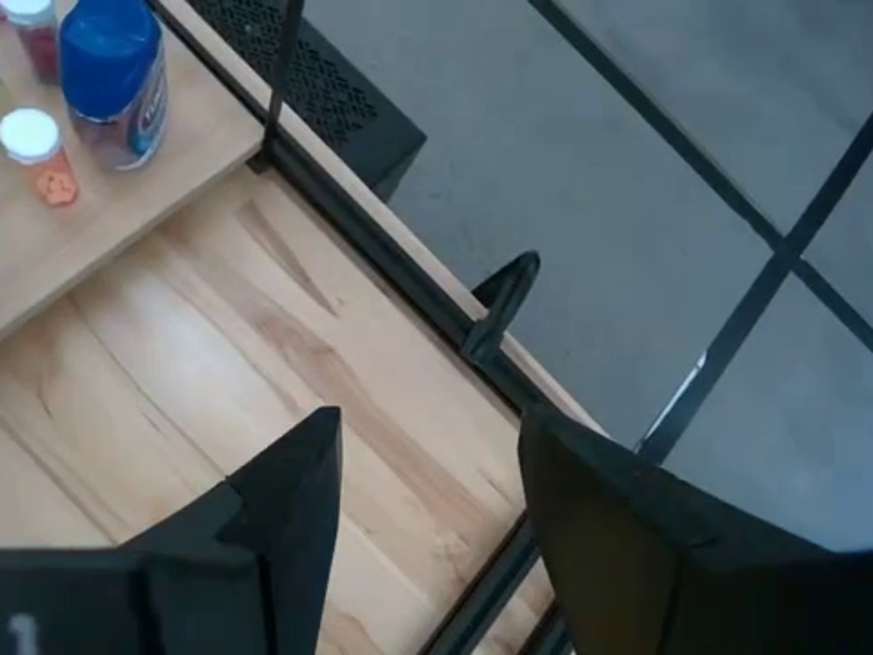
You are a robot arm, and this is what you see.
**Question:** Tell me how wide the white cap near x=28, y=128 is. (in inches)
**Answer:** About 1.1 inches

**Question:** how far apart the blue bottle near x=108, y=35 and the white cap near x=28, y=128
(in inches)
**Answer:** About 2.4 inches

